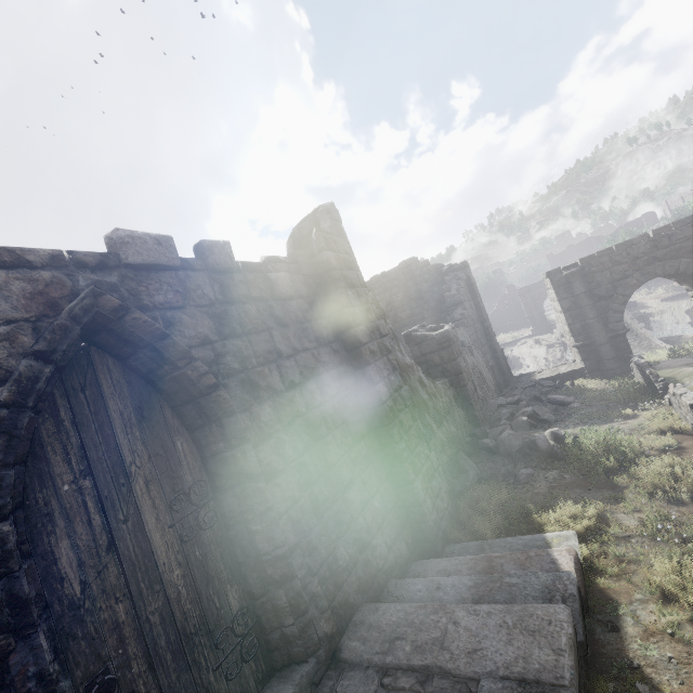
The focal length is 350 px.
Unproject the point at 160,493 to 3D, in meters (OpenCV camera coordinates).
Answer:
(-1.71, 1.35, 3.20)

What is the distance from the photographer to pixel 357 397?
5.95 meters

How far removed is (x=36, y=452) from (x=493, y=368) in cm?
1800

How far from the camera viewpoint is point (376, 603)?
4.30 metres

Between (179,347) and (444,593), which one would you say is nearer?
(179,347)

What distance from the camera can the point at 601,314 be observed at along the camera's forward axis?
1606 cm

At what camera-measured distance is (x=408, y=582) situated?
4.82 metres

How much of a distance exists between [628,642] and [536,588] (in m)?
0.91

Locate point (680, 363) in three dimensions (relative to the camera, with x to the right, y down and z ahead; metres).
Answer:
(12.52, 0.63, 12.98)

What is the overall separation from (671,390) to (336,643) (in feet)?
27.9

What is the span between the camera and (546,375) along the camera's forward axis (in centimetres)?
1827

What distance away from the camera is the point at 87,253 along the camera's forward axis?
9.77 feet

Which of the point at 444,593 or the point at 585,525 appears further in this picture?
the point at 585,525

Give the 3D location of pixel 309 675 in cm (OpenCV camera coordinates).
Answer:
(-38, 335, 353)

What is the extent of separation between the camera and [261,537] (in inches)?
143

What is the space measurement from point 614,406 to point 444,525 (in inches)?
314

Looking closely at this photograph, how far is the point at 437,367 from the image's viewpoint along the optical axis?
11039mm

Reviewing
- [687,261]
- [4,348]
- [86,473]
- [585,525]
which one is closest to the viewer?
[4,348]

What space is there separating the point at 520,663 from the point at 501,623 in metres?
0.40

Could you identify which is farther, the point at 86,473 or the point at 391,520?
the point at 391,520

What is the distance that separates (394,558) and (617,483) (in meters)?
4.47

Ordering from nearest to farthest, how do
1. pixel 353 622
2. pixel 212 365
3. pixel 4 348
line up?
pixel 4 348 < pixel 212 365 < pixel 353 622

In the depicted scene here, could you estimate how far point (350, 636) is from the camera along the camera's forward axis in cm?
398
